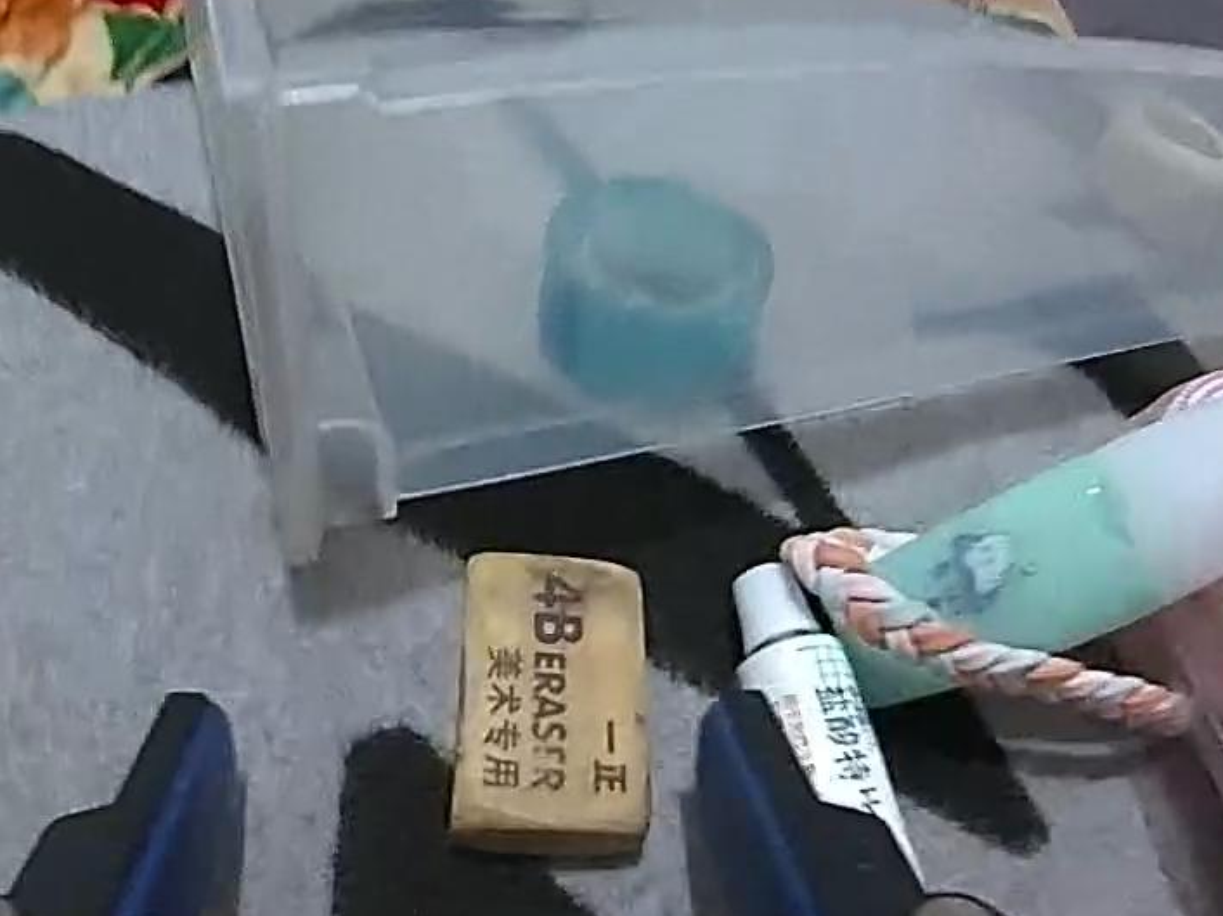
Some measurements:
<question>Cropping away the half of the image without the white tube, which half would be kept, left or right?</question>
<answer>right</answer>
<question>If a box is put right beside the white tape roll at (1173, 163) on its left-hand side in the picture, is it horizontally closer to the white tube than the white tape roll at (1173, 163) is?</question>
<answer>yes</answer>
<question>To keep the white tape roll at (1173, 163) in the shot while discarding one half, right or left, which half goes?</question>
<answer>left</answer>
<question>For the mint bottle at (1095, 544) to have a larger x coordinate than the tan eraser, which way must the x-axis increase across the image: left or right?</question>
<answer>right</answer>
<question>To put the mint bottle at (1095, 544) at the image centre by sliding the object itself, should it move right or left?</question>
<answer>left</answer>
<question>Taking image rows numbered from the bottom, is the row of the blue tape roll at (653, 293) minus the row of the tan eraser negative or positive?</question>
<answer>positive</answer>
